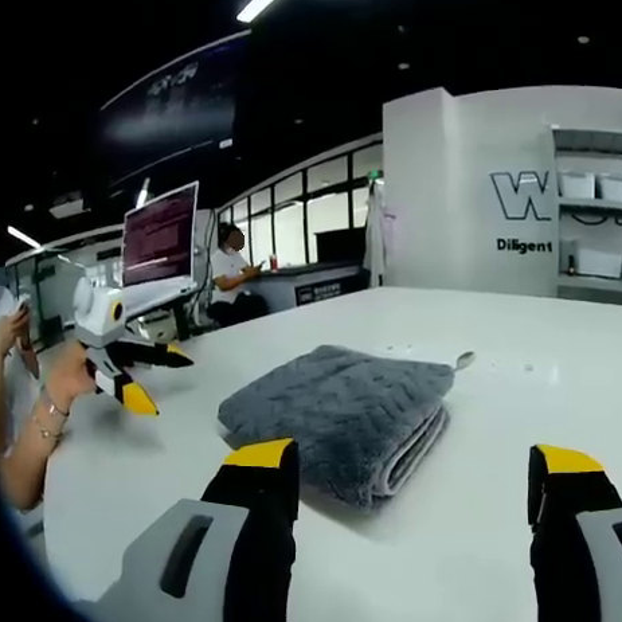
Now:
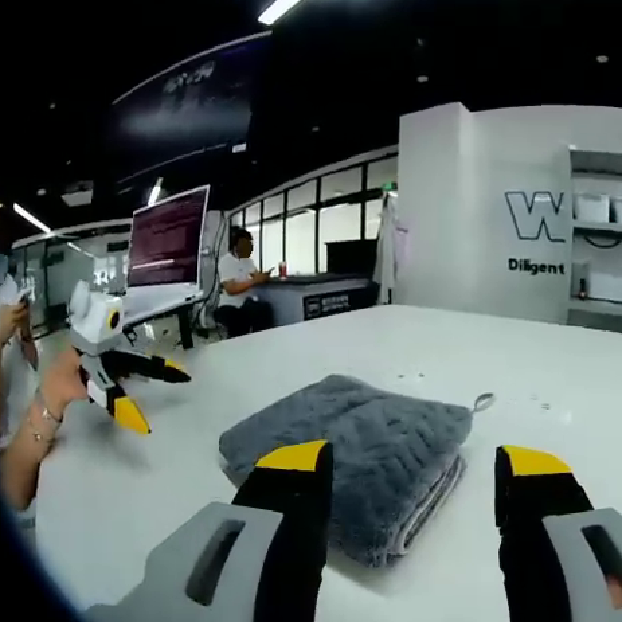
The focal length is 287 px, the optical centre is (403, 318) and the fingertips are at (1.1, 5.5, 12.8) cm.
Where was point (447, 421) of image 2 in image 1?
[429, 376]
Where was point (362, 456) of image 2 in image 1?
[349, 406]
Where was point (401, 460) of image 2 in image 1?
[384, 408]
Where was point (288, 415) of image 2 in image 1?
[282, 381]
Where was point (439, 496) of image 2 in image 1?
[424, 442]
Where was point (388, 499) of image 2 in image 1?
[372, 439]
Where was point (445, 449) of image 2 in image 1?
[427, 399]
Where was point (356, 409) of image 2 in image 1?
[345, 370]
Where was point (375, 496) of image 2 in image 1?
[363, 440]
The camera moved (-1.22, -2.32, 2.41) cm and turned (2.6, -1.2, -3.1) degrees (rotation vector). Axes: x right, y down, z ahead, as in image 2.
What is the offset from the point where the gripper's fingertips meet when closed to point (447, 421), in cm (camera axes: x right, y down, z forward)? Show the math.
Match in image 1: (429, 376)
Lens distortion: too large to triangulate
Depth by eye ≈ 24.8 cm
Right of the camera ≈ 4.0 cm
Down from the camera ≈ 9.4 cm
Offset = (right, down, depth) − fingertips = (4.0, 9.4, 24.8) − (1.1, 5.5, 12.8) = (2.9, 3.9, 12.0) cm
Between the fingers? no
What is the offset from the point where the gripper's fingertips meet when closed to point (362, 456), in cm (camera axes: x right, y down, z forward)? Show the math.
Match in image 1: (349, 406)
Lens distortion: too large to triangulate
Depth by eye ≈ 19.1 cm
Right of the camera ≈ -3.0 cm
Down from the camera ≈ 10.0 cm
Offset = (right, down, depth) − fingertips = (-3.0, 10.0, 19.1) − (1.1, 5.5, 12.8) = (-4.1, 4.5, 6.3) cm
Between the fingers? no
